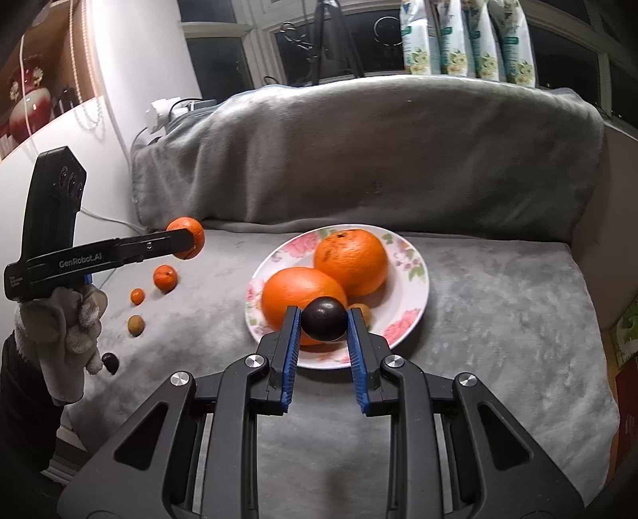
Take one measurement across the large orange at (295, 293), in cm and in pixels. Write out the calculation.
Physical size ≈ 6.4 cm
Edges: (261, 306), (334, 280)
Size in the image = sqrt((334 - 261)^2 + (306 - 280)^2) = 77 px
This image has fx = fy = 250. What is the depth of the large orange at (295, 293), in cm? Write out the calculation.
Depth = focal length * physical size / size in the image = 250 * 6.4 / 77 = 20.8 cm
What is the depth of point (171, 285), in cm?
32.3
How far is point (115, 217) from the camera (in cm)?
42.9
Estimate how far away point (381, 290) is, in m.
0.242
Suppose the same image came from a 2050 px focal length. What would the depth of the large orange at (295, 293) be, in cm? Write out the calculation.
Depth = focal length * physical size / size in the image = 2050 * 6.4 / 77 = 170.4 cm
